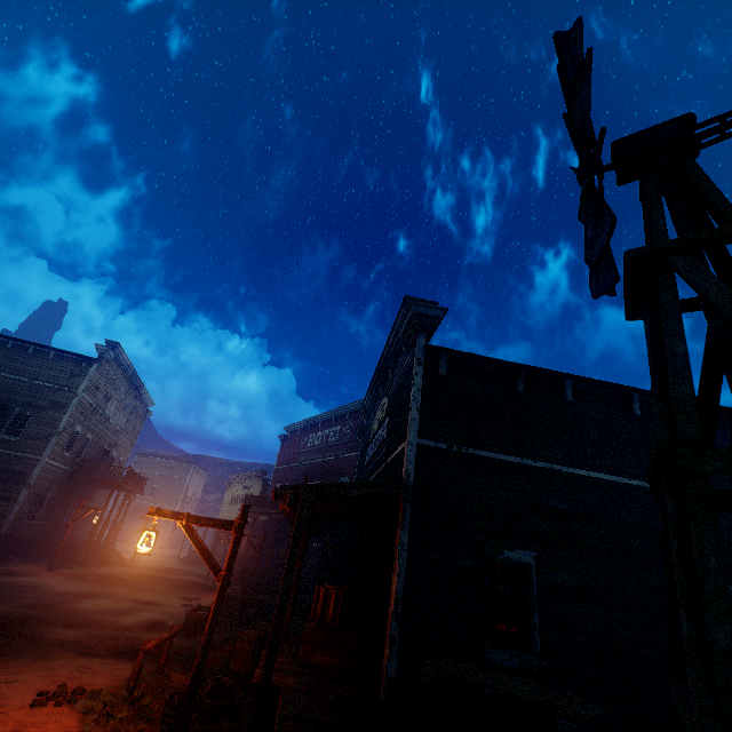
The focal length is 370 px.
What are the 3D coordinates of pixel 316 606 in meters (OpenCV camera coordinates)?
(-0.97, 4.70, 7.14)

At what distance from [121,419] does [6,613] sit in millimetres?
21404

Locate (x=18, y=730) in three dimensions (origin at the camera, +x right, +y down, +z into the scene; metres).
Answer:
(-4.88, 5.12, 5.15)

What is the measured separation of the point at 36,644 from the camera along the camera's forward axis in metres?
8.44

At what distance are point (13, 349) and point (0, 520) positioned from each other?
9.67 metres

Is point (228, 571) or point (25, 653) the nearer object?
point (228, 571)

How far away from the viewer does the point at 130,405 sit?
3036cm

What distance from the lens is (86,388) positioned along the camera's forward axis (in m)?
22.4

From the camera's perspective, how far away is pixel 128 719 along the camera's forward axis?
18.5 ft

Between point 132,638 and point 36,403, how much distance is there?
1749 cm

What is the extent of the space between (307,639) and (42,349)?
24873 mm

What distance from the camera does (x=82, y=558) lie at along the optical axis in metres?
22.0

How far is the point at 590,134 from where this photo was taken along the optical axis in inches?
152

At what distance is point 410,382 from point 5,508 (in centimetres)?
2306

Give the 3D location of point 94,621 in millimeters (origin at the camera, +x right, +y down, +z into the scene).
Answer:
(-8123, 7645, 10945)

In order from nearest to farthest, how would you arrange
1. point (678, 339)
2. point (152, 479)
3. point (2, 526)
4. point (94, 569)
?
point (678, 339), point (2, 526), point (94, 569), point (152, 479)

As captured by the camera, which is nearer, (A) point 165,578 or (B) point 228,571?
(B) point 228,571

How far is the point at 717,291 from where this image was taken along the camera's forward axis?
2518 mm

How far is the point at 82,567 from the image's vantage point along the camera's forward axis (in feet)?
66.4

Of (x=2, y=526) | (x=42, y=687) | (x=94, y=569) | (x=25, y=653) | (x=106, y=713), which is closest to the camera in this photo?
(x=106, y=713)

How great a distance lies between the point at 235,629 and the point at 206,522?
9.05 metres

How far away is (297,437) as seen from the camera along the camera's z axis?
3309 centimetres

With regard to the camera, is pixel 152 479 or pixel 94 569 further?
pixel 152 479
